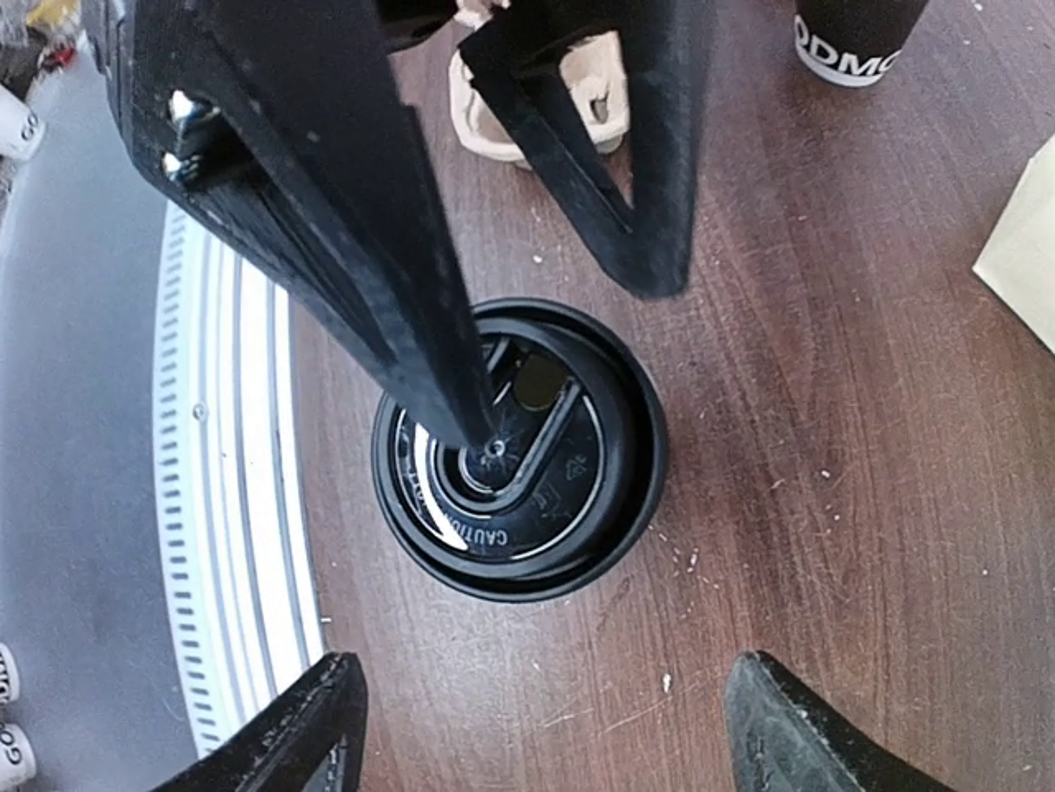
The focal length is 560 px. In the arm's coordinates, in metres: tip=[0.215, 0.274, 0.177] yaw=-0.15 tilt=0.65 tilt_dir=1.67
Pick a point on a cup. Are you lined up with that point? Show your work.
Cup: pixel (848, 40)
Spot straight below the gripper: (609, 582)
Gap right in the picture ≈ 0.153 m
Gap up in the picture ≈ 0.269 m
Picture right, in the arm's axes = (cos(yaw), sin(yaw)) = (cos(-0.15), sin(-0.15)) = (0.989, -0.149)
Picture up, in the arm's axes = (-sin(yaw), cos(yaw)) = (0.149, 0.989)
Move = gap right × picture right + gap up × picture up = 0.153 × (0.989, -0.149) + 0.269 × (0.149, 0.989) = (0.191, 0.243) m
New position = tip + move = (0.215, 0.274) + (0.191, 0.243) = (0.406, 0.517) m
Distance to move = √(0.191² + 0.243²) = 0.309 m
Lined up (within 0.02 m)? 0.309 ≥ 0.02, so no
